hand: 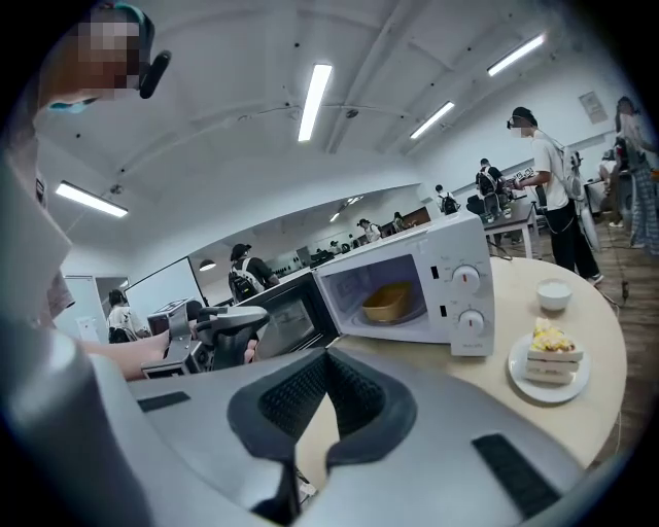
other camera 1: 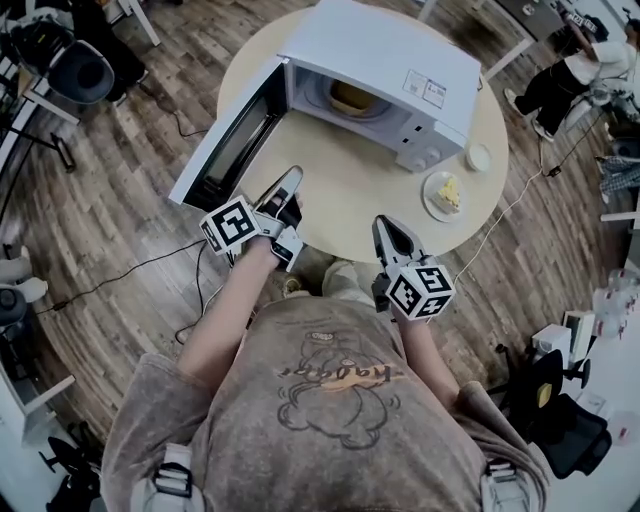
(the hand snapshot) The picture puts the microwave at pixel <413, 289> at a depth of 0.43 meters.
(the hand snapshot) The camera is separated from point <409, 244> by 0.26 meters.
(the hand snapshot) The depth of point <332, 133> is 2.60 meters.
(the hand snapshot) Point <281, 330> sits 0.41 meters from the camera.
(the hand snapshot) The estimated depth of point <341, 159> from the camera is 3.26 meters.
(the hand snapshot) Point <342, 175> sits 3.26 meters from the camera.
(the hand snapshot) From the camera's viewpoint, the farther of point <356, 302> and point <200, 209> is point <200, 209>.
